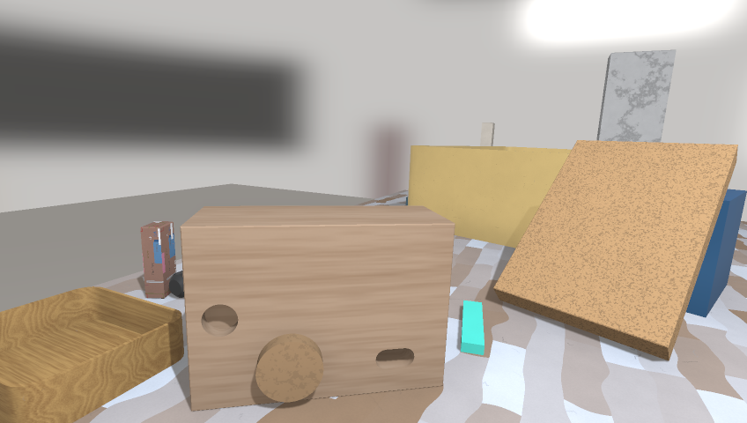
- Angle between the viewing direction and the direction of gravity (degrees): 79 degrees
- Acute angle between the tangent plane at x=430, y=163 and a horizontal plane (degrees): 90 degrees
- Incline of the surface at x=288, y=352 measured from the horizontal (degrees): 90 degrees
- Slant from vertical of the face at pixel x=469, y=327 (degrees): 90 degrees
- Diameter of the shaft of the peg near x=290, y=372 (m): 0.03 m
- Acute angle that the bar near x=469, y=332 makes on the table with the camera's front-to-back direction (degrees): 13 degrees
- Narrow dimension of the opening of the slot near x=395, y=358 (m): 0.01 m
